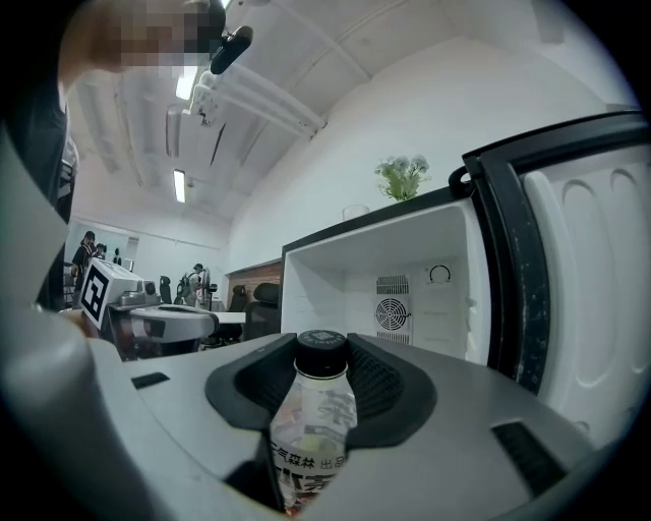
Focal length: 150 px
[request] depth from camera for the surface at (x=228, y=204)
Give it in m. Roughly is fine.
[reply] about 3.47 m
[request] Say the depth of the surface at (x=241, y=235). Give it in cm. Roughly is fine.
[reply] about 292 cm
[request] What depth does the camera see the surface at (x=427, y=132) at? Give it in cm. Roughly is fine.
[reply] about 61 cm
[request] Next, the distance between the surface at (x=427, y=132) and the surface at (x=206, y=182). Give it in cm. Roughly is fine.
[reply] about 387 cm
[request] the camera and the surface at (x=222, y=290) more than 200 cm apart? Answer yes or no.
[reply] yes
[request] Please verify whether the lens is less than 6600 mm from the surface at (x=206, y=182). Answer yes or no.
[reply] yes
